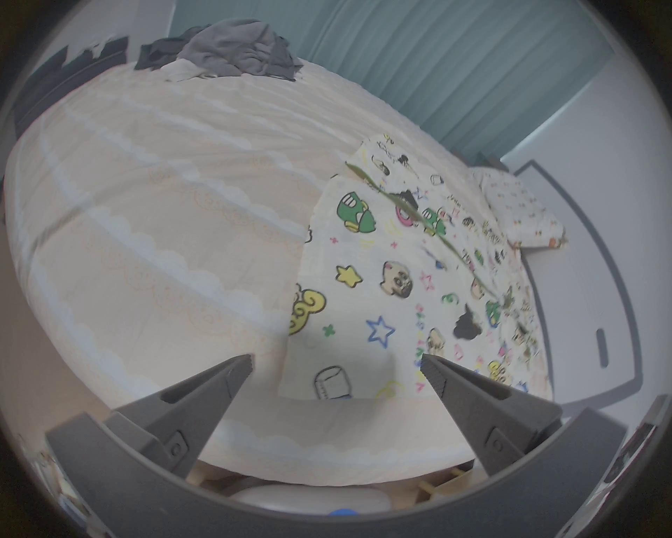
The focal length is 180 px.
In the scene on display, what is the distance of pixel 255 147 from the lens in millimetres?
173

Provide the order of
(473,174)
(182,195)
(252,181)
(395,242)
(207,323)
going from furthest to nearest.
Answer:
1. (473,174)
2. (395,242)
3. (252,181)
4. (182,195)
5. (207,323)

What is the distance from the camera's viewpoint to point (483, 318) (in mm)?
228

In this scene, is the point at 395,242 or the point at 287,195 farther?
the point at 395,242

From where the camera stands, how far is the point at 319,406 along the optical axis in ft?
0.33

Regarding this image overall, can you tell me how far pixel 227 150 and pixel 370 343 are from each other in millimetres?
229

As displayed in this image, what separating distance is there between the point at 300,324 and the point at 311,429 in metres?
0.07

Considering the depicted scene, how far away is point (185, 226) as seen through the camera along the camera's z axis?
0.354 feet

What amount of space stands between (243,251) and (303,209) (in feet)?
0.23

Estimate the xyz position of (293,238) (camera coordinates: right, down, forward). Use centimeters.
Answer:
(-3.4, -2.5, 14.6)

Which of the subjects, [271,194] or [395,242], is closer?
[271,194]

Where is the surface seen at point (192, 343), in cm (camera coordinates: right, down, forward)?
(-8.4, 4.4, 8.5)

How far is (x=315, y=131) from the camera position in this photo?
24.5cm

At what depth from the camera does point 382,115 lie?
20.64 inches

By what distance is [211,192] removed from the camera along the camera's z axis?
0.420 feet

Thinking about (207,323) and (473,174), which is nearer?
(207,323)

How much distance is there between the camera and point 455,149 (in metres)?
1.18

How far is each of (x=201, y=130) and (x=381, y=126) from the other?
0.47m

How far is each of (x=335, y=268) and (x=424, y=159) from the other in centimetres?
51.6

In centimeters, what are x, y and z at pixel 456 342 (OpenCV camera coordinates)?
(13.3, 8.1, 16.7)

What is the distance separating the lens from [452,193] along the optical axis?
1.467 ft

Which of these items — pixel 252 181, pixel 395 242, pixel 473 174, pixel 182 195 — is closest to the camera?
pixel 182 195

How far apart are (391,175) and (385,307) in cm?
21.7
